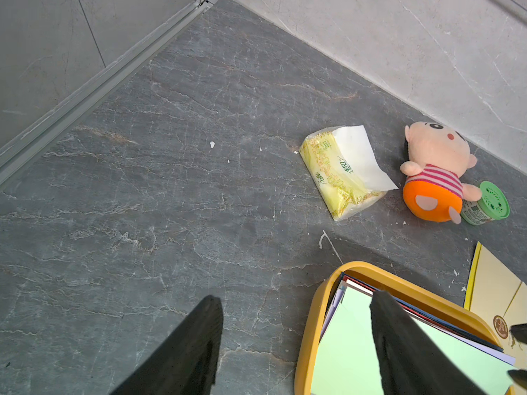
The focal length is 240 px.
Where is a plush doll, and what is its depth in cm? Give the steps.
Location: (441, 158)
Edge pixels: (437, 221), (445, 126)
Span in pixels = √((445 - 437)² + (221 - 126)²) = 95 px
Physical span ≈ 15.3 cm
Depth = focal length × physical span / span in pixels = 240 × 15.3 / 95 = 38.7 cm
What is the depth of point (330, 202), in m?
0.35
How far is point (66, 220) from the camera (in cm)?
25.1
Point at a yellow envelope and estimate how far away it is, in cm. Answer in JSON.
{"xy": [497, 294], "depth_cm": 39.6}
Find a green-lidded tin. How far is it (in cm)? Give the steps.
Location: (490, 209)
Edge pixels: (470, 224), (501, 192)
Span in pixels = √((501 - 470)² + (224 - 192)²) = 45 px
Physical span ≈ 8.0 cm
Depth = focal length × physical span / span in pixels = 240 × 8.0 / 45 = 42.7 cm
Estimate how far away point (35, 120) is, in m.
0.32
